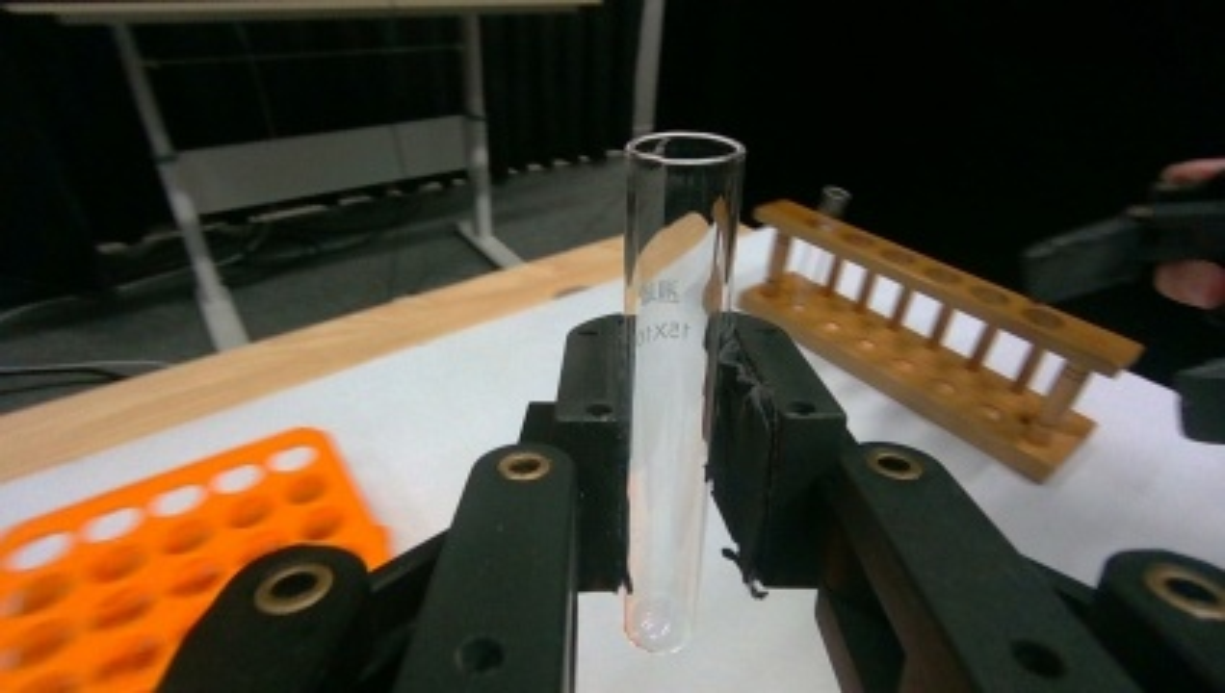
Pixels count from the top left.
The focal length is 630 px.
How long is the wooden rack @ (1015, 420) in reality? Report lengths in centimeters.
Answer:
21.2
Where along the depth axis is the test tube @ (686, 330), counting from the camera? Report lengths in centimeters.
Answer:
7.8
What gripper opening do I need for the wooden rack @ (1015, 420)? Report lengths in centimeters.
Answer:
9.0
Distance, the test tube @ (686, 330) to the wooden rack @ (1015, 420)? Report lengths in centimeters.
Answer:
39.1
